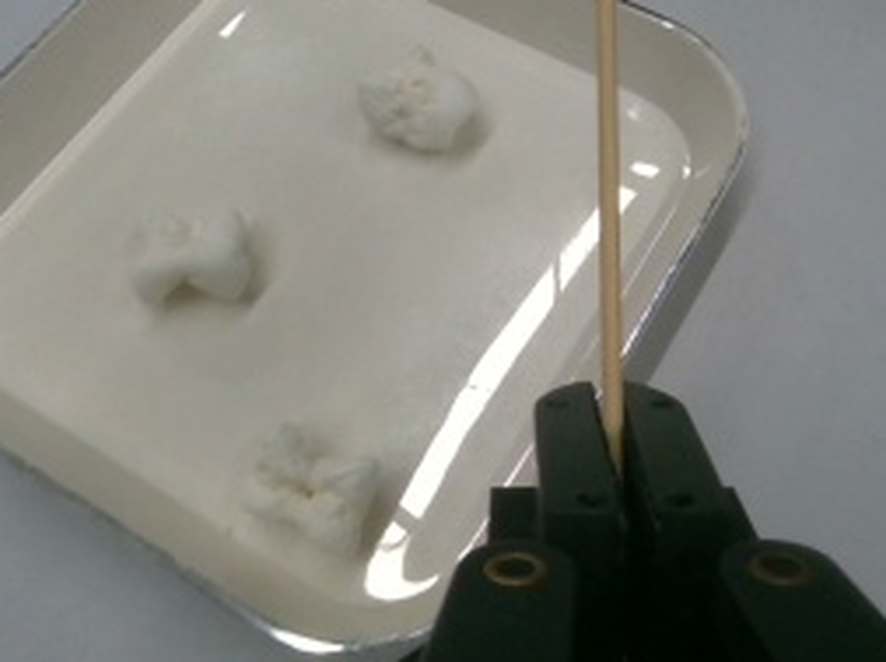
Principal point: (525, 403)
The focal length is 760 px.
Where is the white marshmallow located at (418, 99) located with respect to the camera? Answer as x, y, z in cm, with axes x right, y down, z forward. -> (-2.4, -6.7, 16.9)
